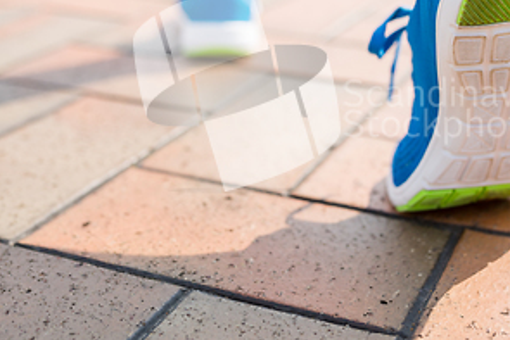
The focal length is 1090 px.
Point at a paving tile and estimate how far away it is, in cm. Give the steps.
Location: (255, 245)
Endpoints: (61, 214), (427, 273)
Span in the image = sqrt((427 - 61)^2 + (273 - 214)^2) = 371 px
True span ≈ 23.6 cm
Distance = focal length * true span / span in the image = 1090 * 23.6 / 371 = 69.3 cm
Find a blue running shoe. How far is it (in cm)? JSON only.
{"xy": [483, 64], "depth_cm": 64.5}
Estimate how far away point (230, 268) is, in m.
0.668
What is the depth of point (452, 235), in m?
0.707
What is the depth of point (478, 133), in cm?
67.2
